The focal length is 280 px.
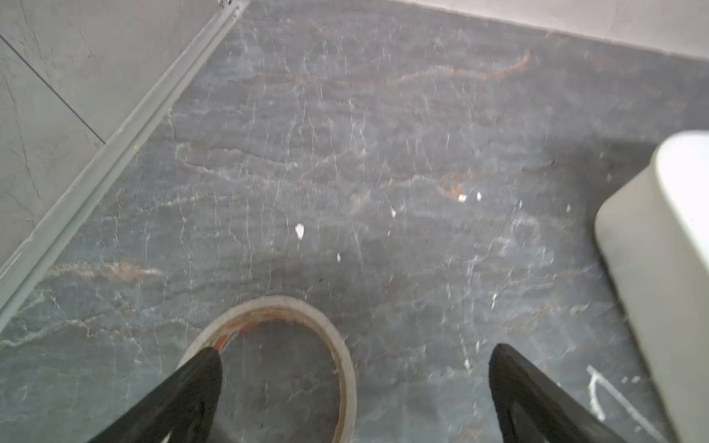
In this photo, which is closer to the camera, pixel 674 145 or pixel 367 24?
pixel 674 145

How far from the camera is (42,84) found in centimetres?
22.5

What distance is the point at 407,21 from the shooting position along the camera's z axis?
339mm

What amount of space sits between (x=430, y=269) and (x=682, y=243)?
0.13m

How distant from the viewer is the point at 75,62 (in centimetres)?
24.1

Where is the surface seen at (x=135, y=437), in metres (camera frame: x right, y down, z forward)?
(-0.049, 0.045, 0.063)

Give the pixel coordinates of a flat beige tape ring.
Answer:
(278, 305)

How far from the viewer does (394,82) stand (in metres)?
0.28

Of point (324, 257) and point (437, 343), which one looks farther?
point (324, 257)

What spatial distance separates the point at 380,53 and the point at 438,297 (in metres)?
0.25

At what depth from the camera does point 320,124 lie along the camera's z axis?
0.819 ft

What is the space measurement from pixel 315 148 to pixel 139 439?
0.20 metres

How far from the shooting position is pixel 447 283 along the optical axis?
18.8 centimetres

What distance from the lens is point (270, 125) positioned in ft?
0.81

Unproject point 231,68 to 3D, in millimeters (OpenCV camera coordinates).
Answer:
(-127, -149, 283)

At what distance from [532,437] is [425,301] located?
0.10 m

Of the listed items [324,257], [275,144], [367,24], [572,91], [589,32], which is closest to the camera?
[324,257]

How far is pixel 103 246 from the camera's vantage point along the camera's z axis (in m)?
0.19
